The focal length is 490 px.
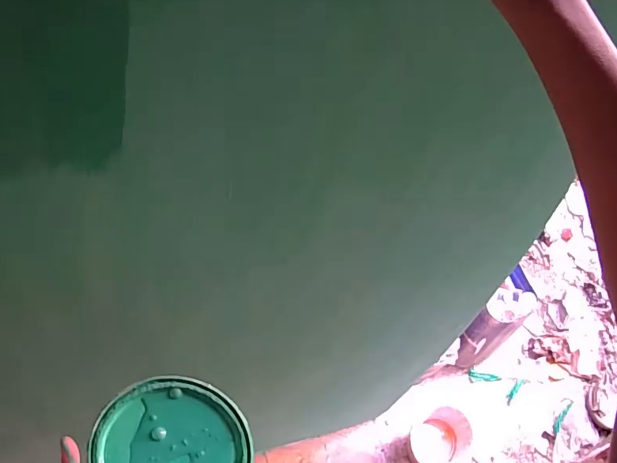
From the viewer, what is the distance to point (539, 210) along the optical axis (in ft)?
2.619

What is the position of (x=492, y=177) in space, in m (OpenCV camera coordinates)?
(0.270, -0.073, 0.662)

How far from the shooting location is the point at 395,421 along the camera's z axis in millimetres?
1687

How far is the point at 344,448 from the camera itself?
5.107 ft

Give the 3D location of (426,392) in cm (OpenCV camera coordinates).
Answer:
(48.2, 60.1, 176.7)

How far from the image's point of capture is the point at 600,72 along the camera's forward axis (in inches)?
8.54

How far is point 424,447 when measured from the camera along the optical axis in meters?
1.493

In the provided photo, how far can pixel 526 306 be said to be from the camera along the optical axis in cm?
170.1

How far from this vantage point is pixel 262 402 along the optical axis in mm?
1045

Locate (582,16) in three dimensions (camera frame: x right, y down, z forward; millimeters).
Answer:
(157, -109, 214)

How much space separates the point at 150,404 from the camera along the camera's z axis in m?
0.495

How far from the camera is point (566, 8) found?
0.697 ft
